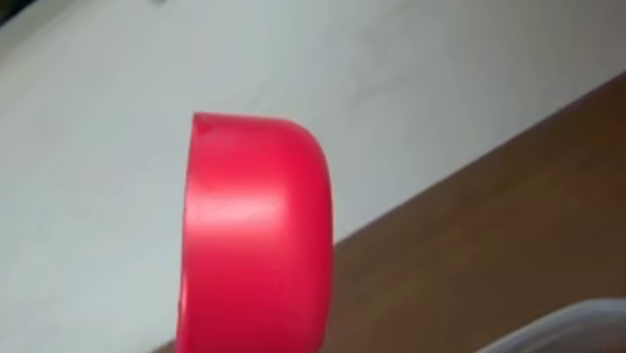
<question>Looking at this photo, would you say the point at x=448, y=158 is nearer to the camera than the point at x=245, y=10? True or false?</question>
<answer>False.</answer>
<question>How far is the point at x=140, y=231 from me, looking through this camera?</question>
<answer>66.7 centimetres.</answer>
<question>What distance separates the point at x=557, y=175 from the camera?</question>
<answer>64.4 centimetres.</answer>
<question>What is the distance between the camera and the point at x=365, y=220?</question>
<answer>72.5 centimetres.</answer>
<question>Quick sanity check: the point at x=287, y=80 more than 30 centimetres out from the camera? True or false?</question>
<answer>True.</answer>
